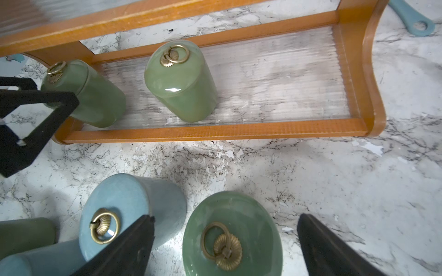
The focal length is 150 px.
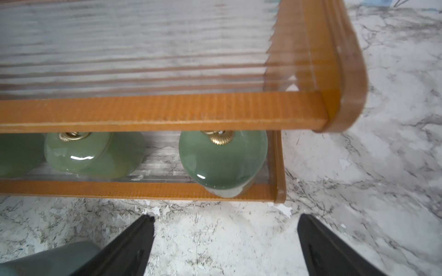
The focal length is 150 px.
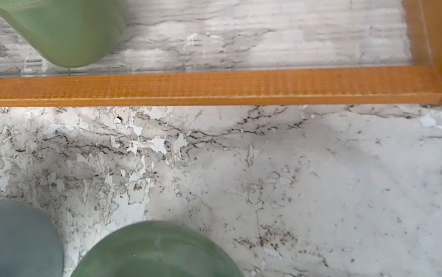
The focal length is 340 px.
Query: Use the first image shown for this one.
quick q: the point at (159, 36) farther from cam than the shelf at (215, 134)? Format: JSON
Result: {"answer": true}
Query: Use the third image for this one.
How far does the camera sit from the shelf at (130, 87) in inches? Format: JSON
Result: {"answer_in": 8.3}
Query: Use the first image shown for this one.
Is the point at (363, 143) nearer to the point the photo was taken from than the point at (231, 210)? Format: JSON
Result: {"answer": false}
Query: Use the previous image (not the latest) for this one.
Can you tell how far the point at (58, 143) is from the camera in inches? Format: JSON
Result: {"answer_in": 6.0}
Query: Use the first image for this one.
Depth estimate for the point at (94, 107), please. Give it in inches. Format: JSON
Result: {"answer_in": 8.8}
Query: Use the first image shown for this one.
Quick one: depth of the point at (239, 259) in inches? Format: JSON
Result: {"answer_in": 4.1}
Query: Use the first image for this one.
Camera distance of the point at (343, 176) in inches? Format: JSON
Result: {"answer_in": 7.4}
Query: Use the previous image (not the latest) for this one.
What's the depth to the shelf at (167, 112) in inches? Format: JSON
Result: {"answer_in": 3.5}
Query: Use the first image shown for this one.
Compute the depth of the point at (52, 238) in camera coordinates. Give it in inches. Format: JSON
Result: {"answer_in": 9.6}
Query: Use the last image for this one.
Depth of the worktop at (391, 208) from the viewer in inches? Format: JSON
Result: {"answer_in": 8.6}
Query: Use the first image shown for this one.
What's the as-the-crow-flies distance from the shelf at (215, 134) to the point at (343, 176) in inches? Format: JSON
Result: {"answer_in": 6.5}
